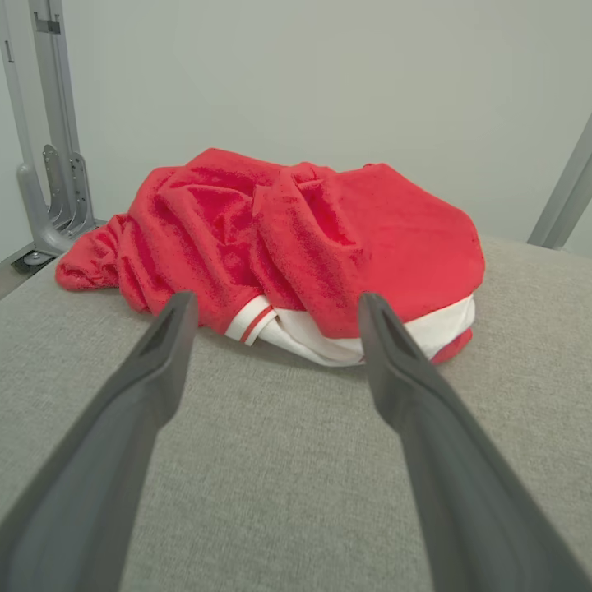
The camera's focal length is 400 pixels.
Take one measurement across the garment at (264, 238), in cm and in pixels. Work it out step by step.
Actual size ≈ 25.5 cm
Edges: (133, 201), (474, 299)
Size in the image = √((474 - 133)² + (299 - 201)²) = 355 px
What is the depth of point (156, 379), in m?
0.079
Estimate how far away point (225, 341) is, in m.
0.270
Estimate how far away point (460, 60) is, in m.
0.643
